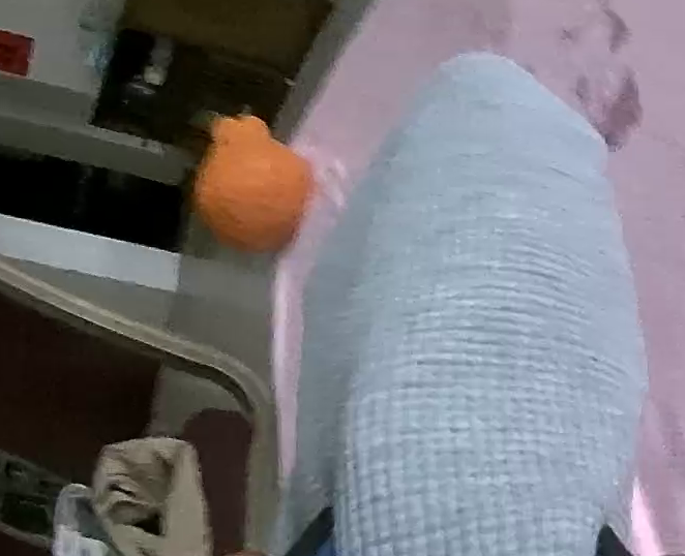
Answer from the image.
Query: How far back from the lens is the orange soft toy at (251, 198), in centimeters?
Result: The orange soft toy at (251, 198) sits about 62.0 centimeters away.
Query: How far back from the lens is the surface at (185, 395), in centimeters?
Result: The surface at (185, 395) sits about 74.6 centimeters away.
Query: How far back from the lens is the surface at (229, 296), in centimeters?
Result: The surface at (229, 296) sits about 273.3 centimeters away.
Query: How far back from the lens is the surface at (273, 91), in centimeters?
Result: The surface at (273, 91) sits about 254.5 centimeters away.
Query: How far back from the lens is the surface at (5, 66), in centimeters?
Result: The surface at (5, 66) sits about 278.4 centimeters away.
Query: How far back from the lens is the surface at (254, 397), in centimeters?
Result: The surface at (254, 397) sits about 65.1 centimeters away.
